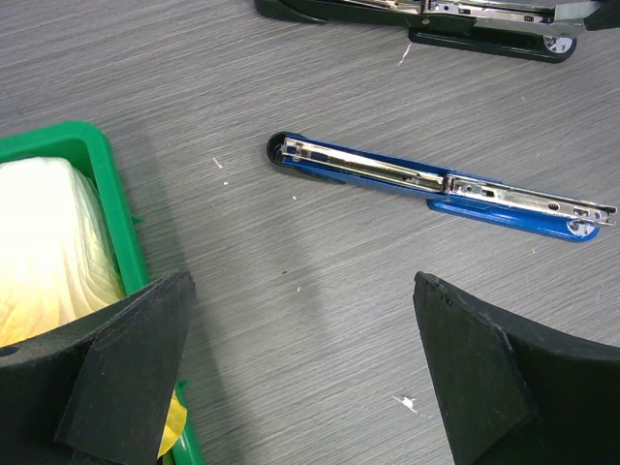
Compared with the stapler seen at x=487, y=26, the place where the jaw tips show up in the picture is lower.
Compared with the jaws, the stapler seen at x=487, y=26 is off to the right.
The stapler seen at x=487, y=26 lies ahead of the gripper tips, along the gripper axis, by 25.4 cm.
